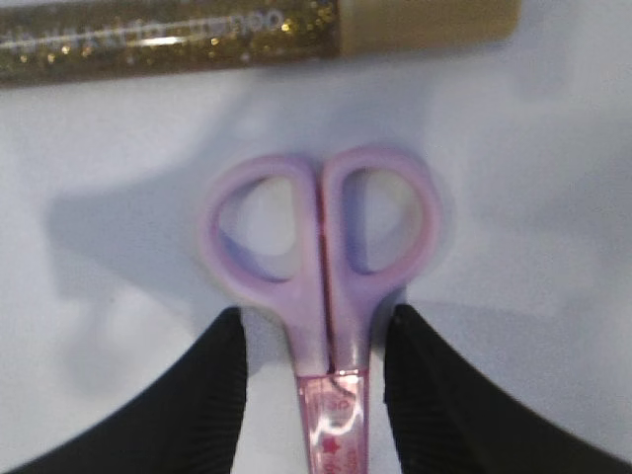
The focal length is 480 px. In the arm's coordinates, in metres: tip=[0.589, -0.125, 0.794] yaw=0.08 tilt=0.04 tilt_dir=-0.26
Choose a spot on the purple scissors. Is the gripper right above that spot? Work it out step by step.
Purple scissors: pixel (321, 248)
Spot straight below the gripper: (313, 319)
Gap right in the image ~ 0.002 m
Gap up in the image ~ 0.021 m
Image right, in the arm's axes = (cos(yaw), sin(yaw)) = (cos(0.08), sin(0.08)) = (0.997, 0.080)
Image up, in the arm's axes = (-sin(yaw), cos(yaw)) = (-0.080, 0.997)
Move = gap right * image right + gap up * image up = 0.002 * (0.997, 0.080) + 0.021 * (-0.080, 0.997) = (0.000, 0.021) m
Goal = tip + move = (0.589, -0.125) + (0.000, 0.021) = (0.589, -0.104) m
Length of the move = sqrt(0.000**2 + 0.021**2) = 0.021 m
Lined up (within 0.02 m)? 0.021 >= 0.02, so no
